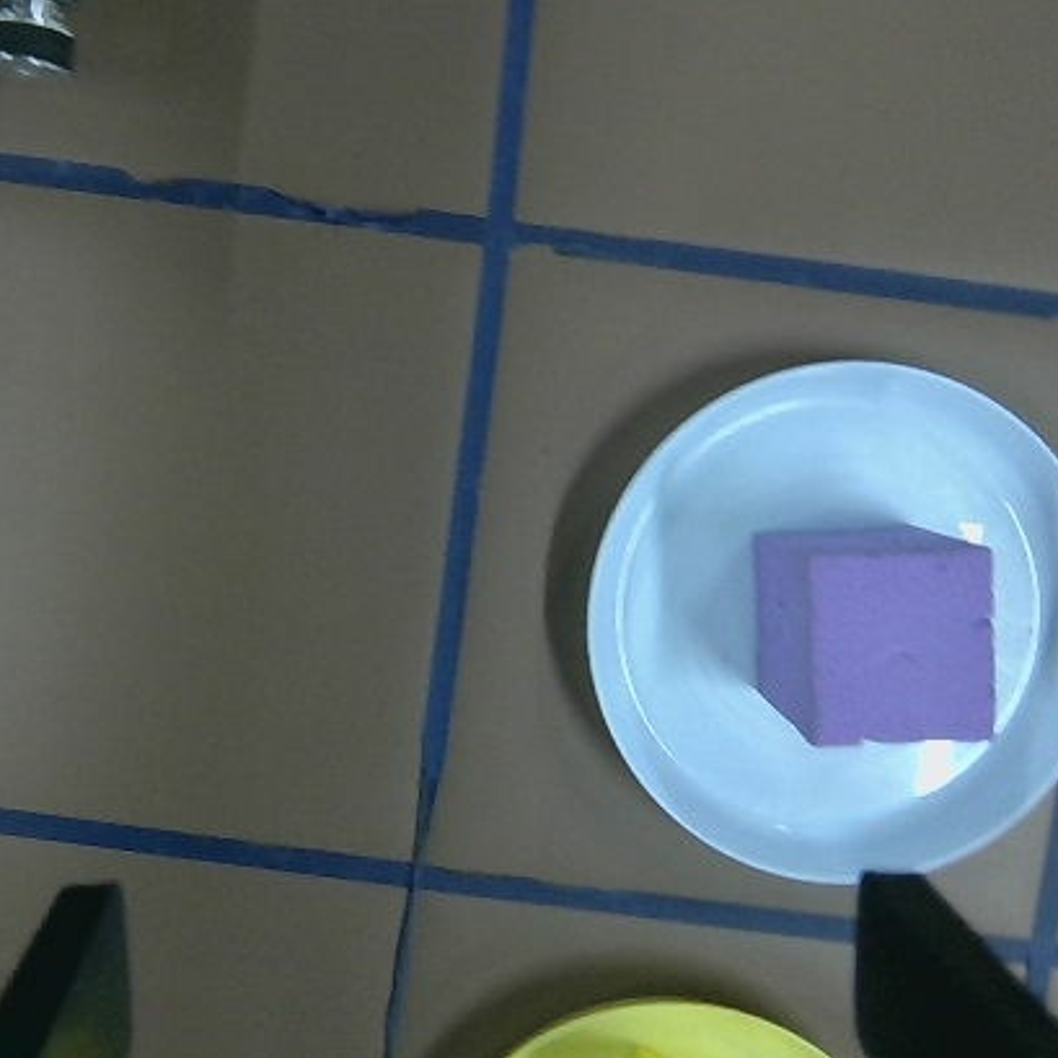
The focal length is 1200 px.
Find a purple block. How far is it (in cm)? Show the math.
Location: (875, 635)
Edges: (757, 639), (995, 631)
Size in pixels = sqrt((995 - 757)^2 + (639 - 631)^2) = 238 px
True size ≈ 8.0 cm
Distance from the camera = focal length * true size / size in pixels = 1200 * 8.0 / 238 = 40.3 cm
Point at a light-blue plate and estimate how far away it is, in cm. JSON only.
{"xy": [673, 500], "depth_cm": 44.2}
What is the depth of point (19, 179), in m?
0.44
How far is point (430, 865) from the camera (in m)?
0.46
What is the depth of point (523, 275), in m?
0.45
